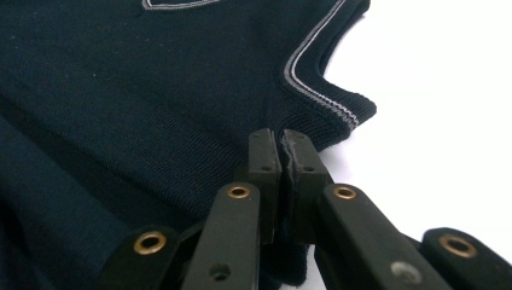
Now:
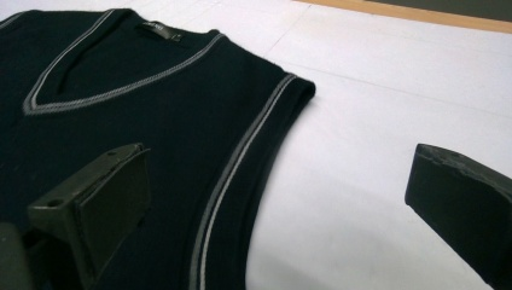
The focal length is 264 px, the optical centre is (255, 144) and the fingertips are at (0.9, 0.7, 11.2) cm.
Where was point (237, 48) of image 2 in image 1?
out of view
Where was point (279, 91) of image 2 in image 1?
[341, 2]
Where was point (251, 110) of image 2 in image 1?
[319, 14]
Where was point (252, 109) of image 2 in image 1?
[319, 13]
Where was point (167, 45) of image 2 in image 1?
out of view
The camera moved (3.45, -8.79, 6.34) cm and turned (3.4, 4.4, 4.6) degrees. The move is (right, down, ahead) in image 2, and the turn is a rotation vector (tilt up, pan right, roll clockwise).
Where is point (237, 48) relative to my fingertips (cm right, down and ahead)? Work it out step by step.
In image 1: out of view, so can't triangulate
Depth ≈ 25.5 cm
Right of the camera = (x - centre x) × depth / focal length = (237 - 255) × 25.5 / 264 = -1.7 cm
Down from the camera = (y - centre y) × depth / focal length = (48 - 144) × 25.5 / 264 = -9.3 cm
Offset = (right, down, depth) - fingertips = (-1.7, -9.3, 25.5) - (0.9, 0.7, 11.2) = (-2.6, -10.0, 14.3) cm
Would the fingertips close on that exact spot? no
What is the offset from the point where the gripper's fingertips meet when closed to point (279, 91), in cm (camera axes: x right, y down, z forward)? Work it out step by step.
In image 1: (341, 2)
Lens distortion: small
Corrected for the turn = (341, 2) rotated by (-3.4, -4.4, -4.6) degrees = (307, 19)
Disparity in y = 19 - 91 = -72 px
Pixels from centre = 19 - 144 = -125 px
Depth = (focal length × move down - pixels from centre × move ahead) / disparity = (264 × (-8.79) - (-125) × 6.34) / (-72) = (-2320.56 - (-792.5)) / (-72) = -1528.06 / (-72) = 21.2 cm
Right of the camera = (x - centre x) × depth / focal length = (279 - 255) × 21.2 / 264 = 1.9 cm
Down from the camera = (y - centre y) × depth / focal length = (91 - 144) × 21.2 / 264 = -4.3 cm
Offset = (right, down, depth) - fingertips = (1.9, -4.3, 21.2) - (0.9, 0.7, 11.2) = (1.0, -5.0, 10.0) cm
Would the fingertips close on that exact spot? no
